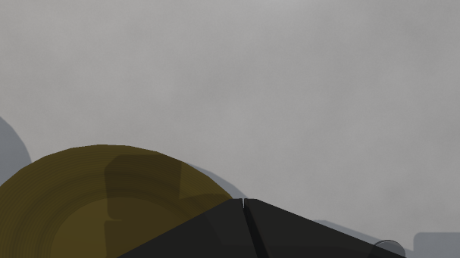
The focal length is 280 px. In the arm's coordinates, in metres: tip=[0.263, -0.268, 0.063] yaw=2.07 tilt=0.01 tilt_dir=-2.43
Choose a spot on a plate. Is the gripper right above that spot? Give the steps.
Plate: pixel (81, 217)
Where the gripper would land: (234, 152)
Error right in the picture ≈ -0.100 m
Error up in the picture ≈ -0.046 m
Picture right, in the arm's axes = (cos(yaw), sin(yaw)) = (cos(2.07), sin(2.07)) = (-0.479, 0.878)
Picture up, in the arm's axes = (-sin(yaw), cos(yaw)) = (-0.878, -0.479)
Move = error right × picture right + error up × picture up = -0.100 × (-0.479, 0.878) + (-0.046) × (-0.878, -0.479) = (0.088, -0.066) m
Target = tip + move = (0.263, -0.268) + (0.088, -0.066) = (0.351, -0.334) m
Distance to move = √(0.088² + (-0.066)²) = 0.110 m
Lined up (within 0.02 m)? 0.110 ≥ 0.02, so no
